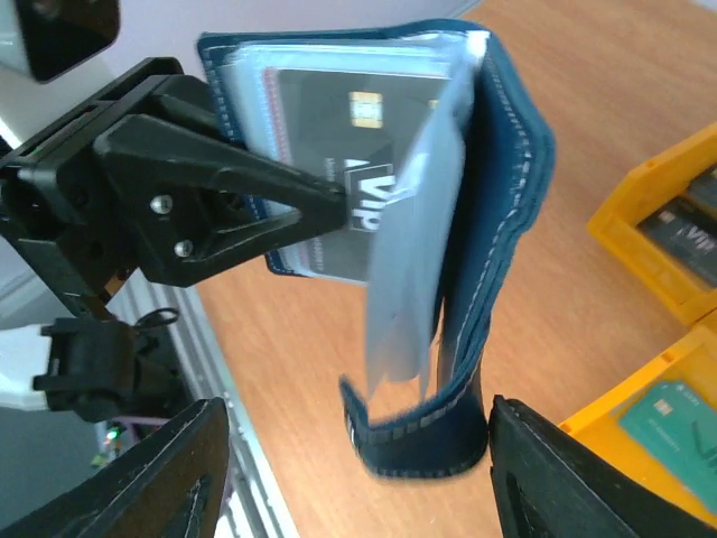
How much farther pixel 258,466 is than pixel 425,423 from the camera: thirty-five centimetres.
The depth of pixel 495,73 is ten centimetres.
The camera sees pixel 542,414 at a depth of thirty-eight centimetres.
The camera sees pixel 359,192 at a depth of fifteen centimetres.
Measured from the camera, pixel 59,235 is fourteen centimetres away.
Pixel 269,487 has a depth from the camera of forty-three centimetres.
